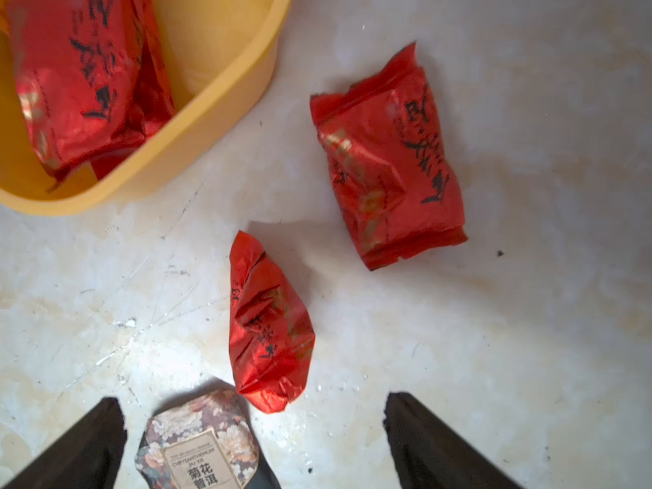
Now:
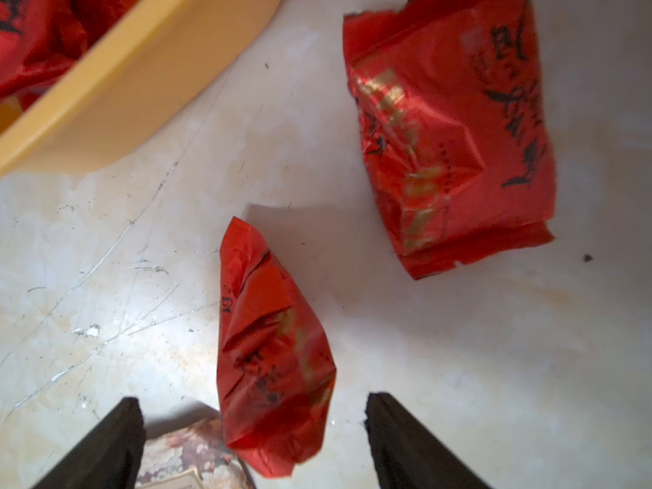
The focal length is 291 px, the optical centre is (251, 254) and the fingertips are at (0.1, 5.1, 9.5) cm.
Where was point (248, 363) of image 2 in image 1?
[252, 324]
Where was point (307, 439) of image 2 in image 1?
[294, 381]
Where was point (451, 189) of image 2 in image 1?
[387, 206]
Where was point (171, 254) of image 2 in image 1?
[192, 261]
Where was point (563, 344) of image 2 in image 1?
[489, 319]
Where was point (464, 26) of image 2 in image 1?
[388, 101]
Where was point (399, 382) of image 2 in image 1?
[369, 354]
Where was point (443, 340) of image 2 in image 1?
[399, 319]
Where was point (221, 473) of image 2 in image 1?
[232, 432]
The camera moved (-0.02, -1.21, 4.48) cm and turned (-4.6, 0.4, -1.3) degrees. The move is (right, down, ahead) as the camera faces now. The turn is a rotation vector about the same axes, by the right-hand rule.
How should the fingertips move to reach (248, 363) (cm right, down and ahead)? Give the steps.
Match in image 1: (252, 324)
Lens distortion: small
With the camera's turn undone = (252, 324) rotated by (4.6, -0.4, 1.3) degrees = (249, 300)
Shift in y = 300 − 363 = -63 px
Pixels from centre = 300 − 254 = 46 px
Depth = (focal length × move down − pixels from centre × move ahead) / shift = (291 × (-1.21) − 46 × 4.48) / (-63) = (-352.11 − 206.08) / (-63) = -558.19 / (-63) = 8.9 cm
Right of the camera ≈ -0.1 cm
Down from the camera ≈ 3.1 cm
Offset = (right, down, depth) − fingertips = (-0.1, 3.1, 8.9) − (0.1, 5.1, 9.5) = (-0.2, -2.0, -0.6) cm
Is that point where the fingertips would close? no
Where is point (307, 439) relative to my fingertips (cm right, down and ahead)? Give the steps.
Match in image 1: (294, 381)
Lens distortion: small
With the camera's turn undone = (294, 381) rotated by (4.6, -0.4, 1.3) degrees = (288, 355)
Shift in y = 355 − 439 = -84 px
Pixels from centre = 355 − 254 = 101 px
Depth = (focal length × move down − pixels from centre × move ahead) / shift = (291 × (-1.21) − 101 × 4.48) / (-84) = (-352.11 − 452.48) / (-84) = -804.59 / (-84) = 9.6 cm
Right of the camera ≈ 1.8 cm
Down from the camera ≈ 5.7 cm
Offset = (right, down, depth) − fingertips = (1.8, 5.7, 9.6) − (0.1, 5.1, 9.5) = (1.7, 0.6, 0.1) cm
Is that point where the fingertips would close? yes
